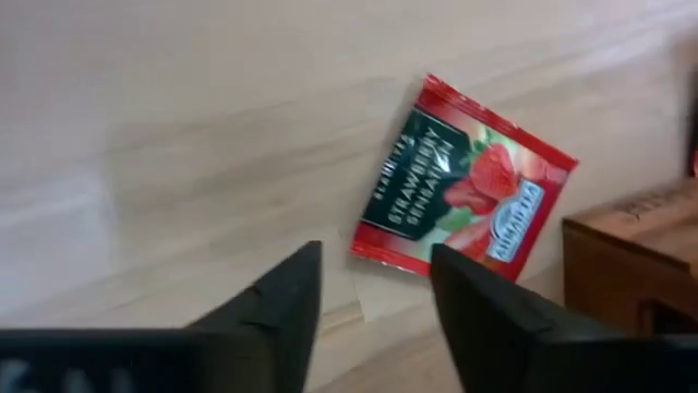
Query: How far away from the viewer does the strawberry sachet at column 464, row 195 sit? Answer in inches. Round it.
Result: 5 in
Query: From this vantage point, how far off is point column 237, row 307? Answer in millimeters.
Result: 65 mm
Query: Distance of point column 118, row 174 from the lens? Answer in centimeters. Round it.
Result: 10 cm
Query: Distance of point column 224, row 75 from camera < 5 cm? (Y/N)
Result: N
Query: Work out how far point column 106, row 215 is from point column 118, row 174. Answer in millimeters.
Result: 13 mm
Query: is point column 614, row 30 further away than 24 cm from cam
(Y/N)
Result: N
